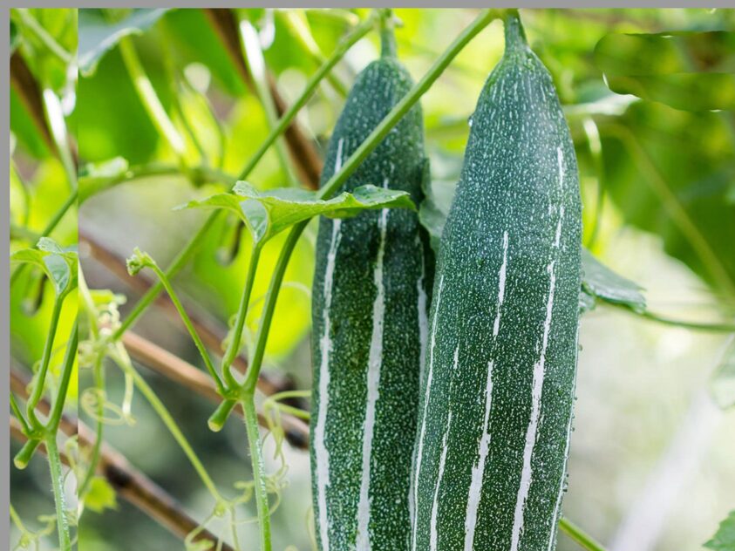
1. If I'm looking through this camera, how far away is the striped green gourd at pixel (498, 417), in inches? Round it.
It's 23 in away.
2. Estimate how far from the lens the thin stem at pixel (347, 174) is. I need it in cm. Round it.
Estimated at 63 cm.
